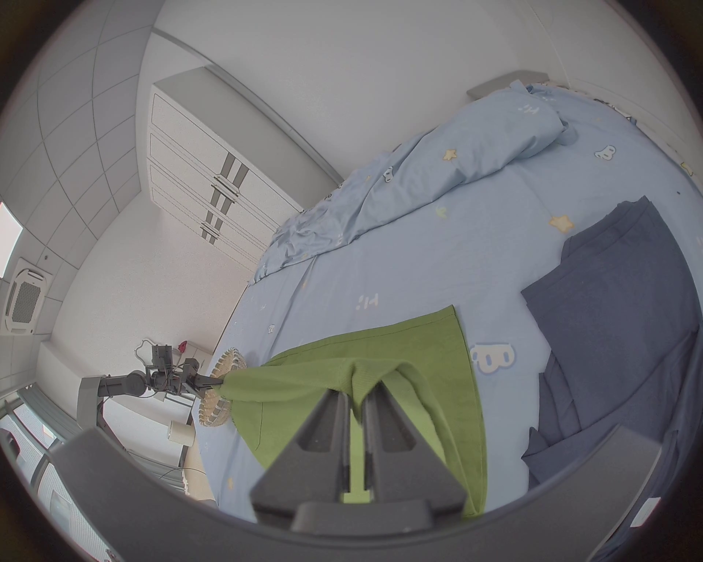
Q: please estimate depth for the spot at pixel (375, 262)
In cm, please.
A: About 41.1 cm.
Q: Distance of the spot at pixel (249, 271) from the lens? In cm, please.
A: About 248.4 cm.
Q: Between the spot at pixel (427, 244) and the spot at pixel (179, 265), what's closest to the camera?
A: The spot at pixel (427, 244).
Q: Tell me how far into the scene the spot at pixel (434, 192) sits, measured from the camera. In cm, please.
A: About 37.8 cm.
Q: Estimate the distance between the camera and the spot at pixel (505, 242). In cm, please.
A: About 22.2 cm.
